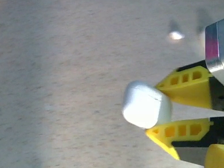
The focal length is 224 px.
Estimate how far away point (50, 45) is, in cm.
36.4
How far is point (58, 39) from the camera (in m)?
0.375
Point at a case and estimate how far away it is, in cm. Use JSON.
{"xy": [146, 104], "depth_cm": 21.9}
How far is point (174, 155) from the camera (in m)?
0.209
